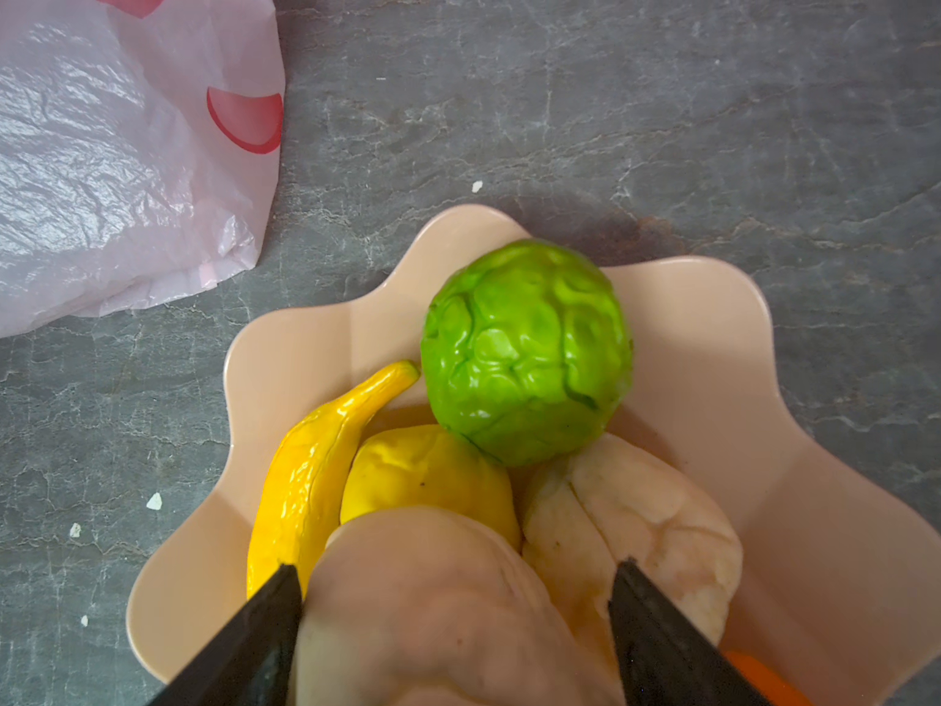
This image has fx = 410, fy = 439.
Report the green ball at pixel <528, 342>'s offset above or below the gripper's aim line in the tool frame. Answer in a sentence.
Offset is 1.6 inches up.
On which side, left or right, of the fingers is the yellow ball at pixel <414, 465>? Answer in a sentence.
Pretty sure it's left.
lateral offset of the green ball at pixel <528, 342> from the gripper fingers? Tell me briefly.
About 0.9 inches right, I think.
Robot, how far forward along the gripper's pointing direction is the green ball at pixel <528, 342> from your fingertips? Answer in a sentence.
I'd say 1.5 inches.
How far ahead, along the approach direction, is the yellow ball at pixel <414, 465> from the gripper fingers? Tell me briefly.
Still 2.1 inches.
